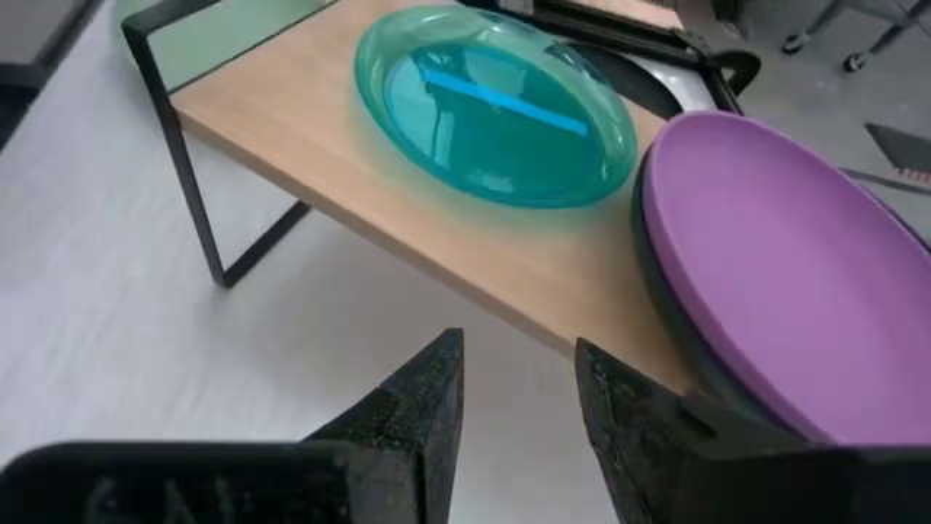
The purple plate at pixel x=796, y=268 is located 0.20 metres from the end effector's fingertips.
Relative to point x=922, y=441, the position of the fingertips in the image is higher.
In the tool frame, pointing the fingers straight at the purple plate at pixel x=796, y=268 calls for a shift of 0.15 metres right and 0.03 metres down.
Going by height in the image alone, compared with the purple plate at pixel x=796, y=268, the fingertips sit lower.
